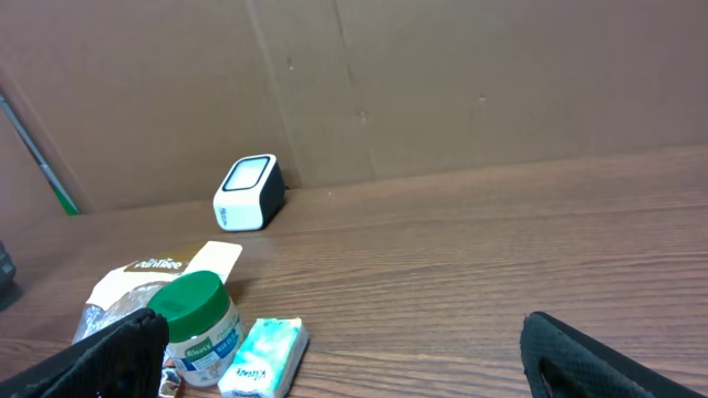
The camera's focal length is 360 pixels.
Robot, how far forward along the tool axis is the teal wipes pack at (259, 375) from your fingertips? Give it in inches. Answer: 5.1 inches
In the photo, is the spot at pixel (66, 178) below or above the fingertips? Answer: above
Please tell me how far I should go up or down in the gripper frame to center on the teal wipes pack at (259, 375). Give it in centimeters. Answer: 17.7 centimeters down
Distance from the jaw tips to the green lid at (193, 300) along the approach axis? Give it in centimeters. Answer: 16.7 centimeters
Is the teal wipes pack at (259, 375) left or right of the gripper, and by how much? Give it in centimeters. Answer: 7.4 centimeters to the left
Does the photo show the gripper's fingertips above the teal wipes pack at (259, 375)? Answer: yes
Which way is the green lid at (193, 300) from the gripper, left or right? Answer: left
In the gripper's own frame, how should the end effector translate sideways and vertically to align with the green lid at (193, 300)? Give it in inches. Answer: 5.3 inches to the left, then 5.3 inches down
